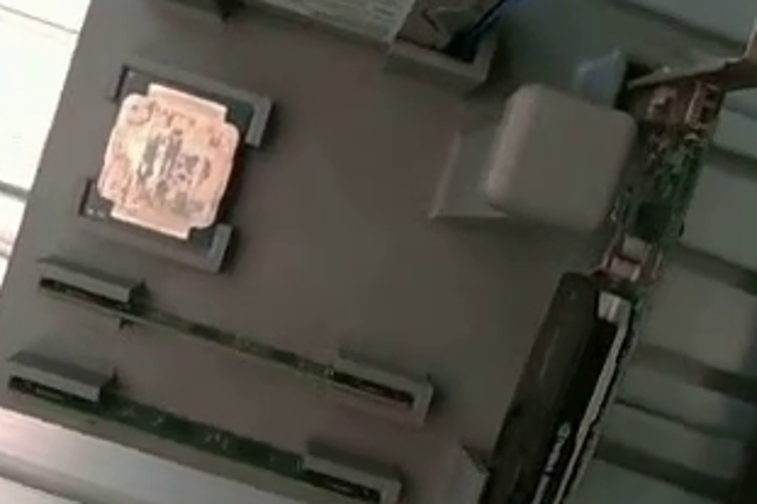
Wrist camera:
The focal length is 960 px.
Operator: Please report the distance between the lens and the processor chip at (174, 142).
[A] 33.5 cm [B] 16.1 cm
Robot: [A]
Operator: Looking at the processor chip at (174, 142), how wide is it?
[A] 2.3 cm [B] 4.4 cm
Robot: [B]
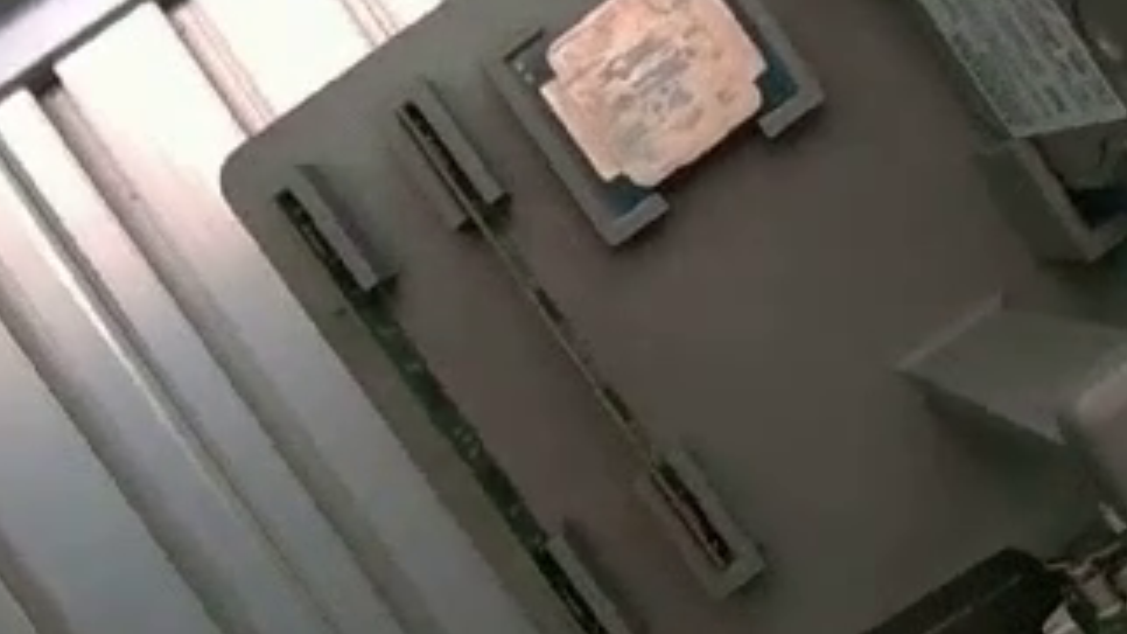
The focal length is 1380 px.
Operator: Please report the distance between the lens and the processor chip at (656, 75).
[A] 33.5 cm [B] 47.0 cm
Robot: [A]
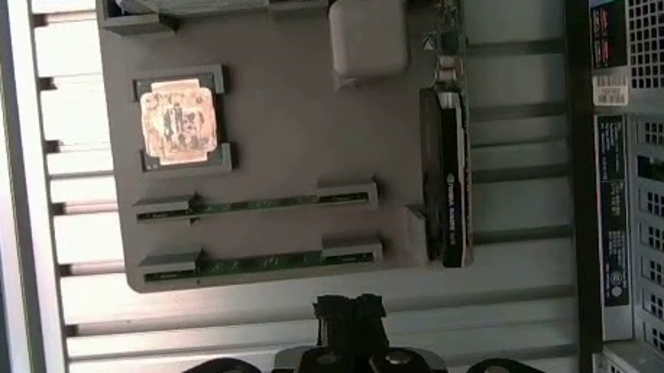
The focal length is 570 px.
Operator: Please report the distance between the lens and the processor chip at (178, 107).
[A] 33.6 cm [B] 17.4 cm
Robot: [A]
